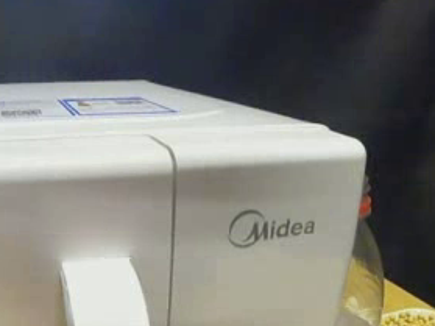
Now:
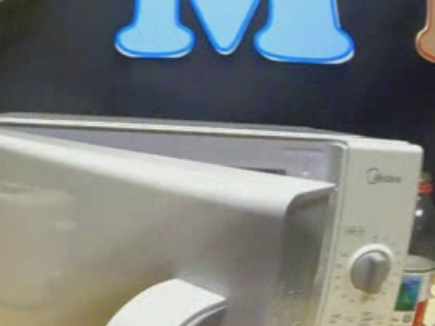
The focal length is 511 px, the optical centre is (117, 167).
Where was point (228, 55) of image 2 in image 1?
out of view
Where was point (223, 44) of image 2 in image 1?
out of view
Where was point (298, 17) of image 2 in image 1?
out of view
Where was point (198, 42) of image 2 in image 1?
out of view
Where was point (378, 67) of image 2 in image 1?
out of view
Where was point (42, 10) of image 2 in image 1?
out of view
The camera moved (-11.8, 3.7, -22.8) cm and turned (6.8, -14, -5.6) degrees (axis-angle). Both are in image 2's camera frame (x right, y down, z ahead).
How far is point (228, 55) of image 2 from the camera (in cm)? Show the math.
Same point in image 1: out of view, so can't triangulate
Depth: about 69.1 cm
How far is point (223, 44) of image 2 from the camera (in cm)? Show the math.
Same point in image 1: out of view, so can't triangulate
Depth: about 69.0 cm
